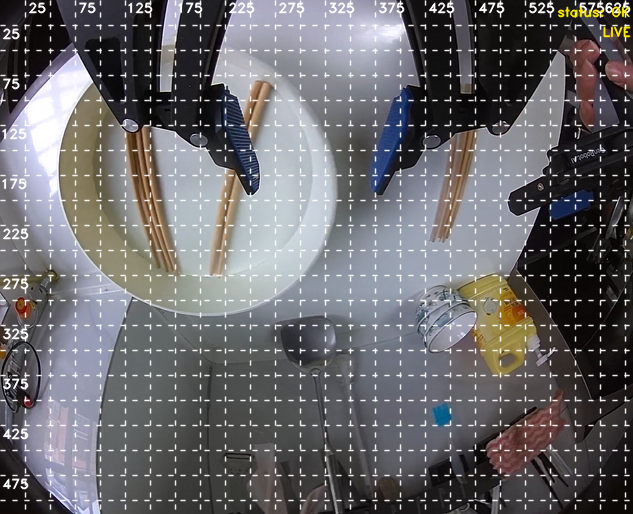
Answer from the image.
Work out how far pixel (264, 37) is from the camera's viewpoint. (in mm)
165 mm
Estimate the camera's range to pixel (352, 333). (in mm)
483 mm
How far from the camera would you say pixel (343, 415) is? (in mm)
356 mm
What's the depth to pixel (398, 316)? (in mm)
485 mm
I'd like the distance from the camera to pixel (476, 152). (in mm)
267 mm
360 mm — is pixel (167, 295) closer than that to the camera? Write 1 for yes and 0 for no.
1
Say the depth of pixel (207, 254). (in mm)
283 mm
